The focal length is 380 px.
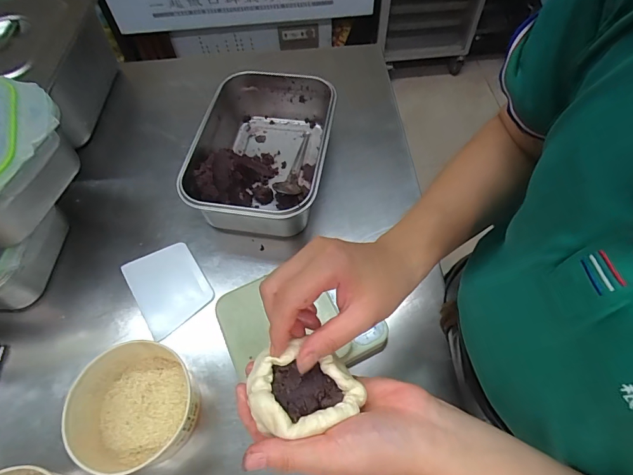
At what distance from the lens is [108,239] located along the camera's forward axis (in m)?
0.610

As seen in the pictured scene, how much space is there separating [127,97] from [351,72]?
0.540 metres

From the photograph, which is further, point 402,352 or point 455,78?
point 455,78

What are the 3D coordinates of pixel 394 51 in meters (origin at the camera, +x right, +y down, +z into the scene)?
(0.413, -0.985, 2.016)

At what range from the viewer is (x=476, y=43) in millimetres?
2035

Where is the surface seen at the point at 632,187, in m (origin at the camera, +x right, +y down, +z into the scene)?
(0.151, -0.024, 0.182)

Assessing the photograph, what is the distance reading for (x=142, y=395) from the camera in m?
0.458

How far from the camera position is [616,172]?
18.8cm

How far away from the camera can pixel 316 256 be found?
0.861 feet

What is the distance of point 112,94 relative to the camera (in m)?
0.809

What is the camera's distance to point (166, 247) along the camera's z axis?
57.7 cm

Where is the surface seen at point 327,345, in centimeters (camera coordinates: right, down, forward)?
(0.8, 7.4, 26.2)

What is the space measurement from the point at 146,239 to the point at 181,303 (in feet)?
0.448

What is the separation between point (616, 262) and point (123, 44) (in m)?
2.433

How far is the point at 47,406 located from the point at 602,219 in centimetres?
59.2

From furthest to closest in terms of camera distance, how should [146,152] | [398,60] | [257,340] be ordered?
[398,60]
[146,152]
[257,340]

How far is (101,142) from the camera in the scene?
28.46 inches

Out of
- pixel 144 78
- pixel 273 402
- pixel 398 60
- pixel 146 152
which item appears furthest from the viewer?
pixel 398 60

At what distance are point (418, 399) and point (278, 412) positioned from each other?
96mm

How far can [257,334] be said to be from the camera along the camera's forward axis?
1.547 ft

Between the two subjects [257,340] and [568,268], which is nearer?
[568,268]

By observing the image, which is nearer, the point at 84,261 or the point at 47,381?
the point at 47,381

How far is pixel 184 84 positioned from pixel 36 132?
406 millimetres
